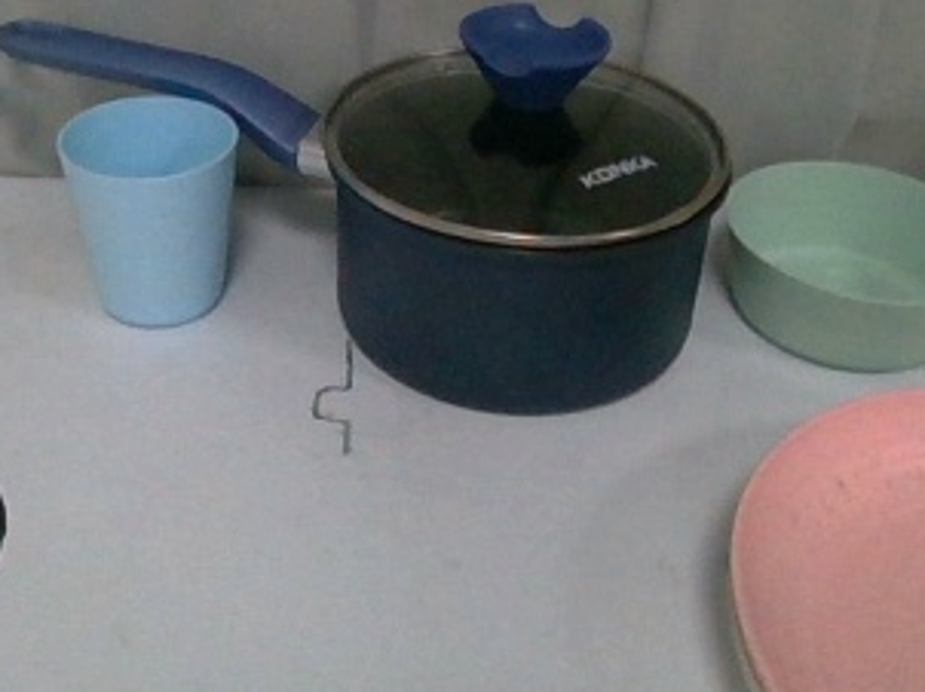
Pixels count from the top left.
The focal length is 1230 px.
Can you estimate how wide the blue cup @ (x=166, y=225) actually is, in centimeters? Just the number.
6.3
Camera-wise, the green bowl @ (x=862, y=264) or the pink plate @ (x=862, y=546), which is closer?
pink plate
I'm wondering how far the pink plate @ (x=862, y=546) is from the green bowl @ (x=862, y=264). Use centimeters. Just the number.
20.7
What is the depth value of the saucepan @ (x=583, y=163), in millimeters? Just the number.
495
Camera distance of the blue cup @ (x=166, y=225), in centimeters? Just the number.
51.5
